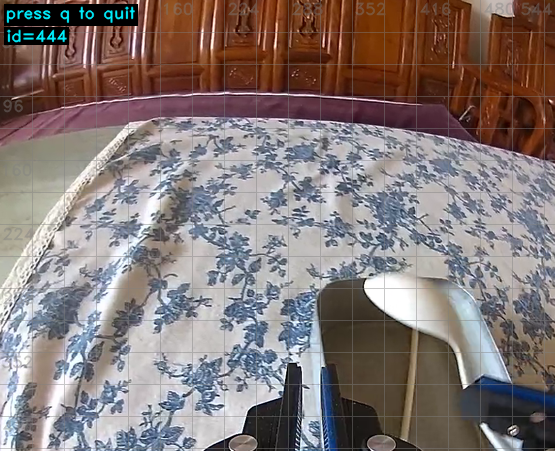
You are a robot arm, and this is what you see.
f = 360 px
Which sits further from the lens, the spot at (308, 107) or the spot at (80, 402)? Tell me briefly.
Probably the spot at (308, 107).
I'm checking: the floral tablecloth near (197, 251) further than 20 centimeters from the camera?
yep
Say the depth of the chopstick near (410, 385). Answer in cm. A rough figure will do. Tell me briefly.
23 centimeters.
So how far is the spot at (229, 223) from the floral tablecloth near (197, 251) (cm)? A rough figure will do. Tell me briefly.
Just about 5 centimeters.
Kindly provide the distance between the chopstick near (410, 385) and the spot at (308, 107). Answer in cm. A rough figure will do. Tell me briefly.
About 95 centimeters.
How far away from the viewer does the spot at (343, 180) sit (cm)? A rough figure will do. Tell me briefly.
Looks like 47 centimeters.
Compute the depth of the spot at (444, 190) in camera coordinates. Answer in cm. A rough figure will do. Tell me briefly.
It's about 48 centimeters away.
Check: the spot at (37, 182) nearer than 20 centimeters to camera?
nope
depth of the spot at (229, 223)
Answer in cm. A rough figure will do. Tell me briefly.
It's 39 centimeters away.
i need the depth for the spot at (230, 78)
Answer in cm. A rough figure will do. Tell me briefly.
122 centimeters or so.
